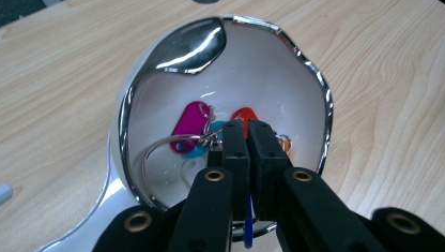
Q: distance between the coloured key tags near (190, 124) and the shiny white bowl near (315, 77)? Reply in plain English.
The straight-line distance between the coloured key tags near (190, 124) and the shiny white bowl near (315, 77) is 9.7cm.
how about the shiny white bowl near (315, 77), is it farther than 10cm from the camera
Yes
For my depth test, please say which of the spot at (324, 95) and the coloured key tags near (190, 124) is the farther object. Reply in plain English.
Between the coloured key tags near (190, 124) and the spot at (324, 95), the one that lies farther from the camera is the coloured key tags near (190, 124).
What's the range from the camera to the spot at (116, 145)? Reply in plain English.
In camera coordinates, the spot at (116, 145) has a depth of 10.9cm.
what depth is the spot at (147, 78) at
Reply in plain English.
Seen from the camera, the spot at (147, 78) lies at a depth of 11.0cm.
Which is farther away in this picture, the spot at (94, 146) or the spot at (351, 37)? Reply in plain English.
Between the spot at (94, 146) and the spot at (351, 37), the one lying at greater depth is the spot at (351, 37).
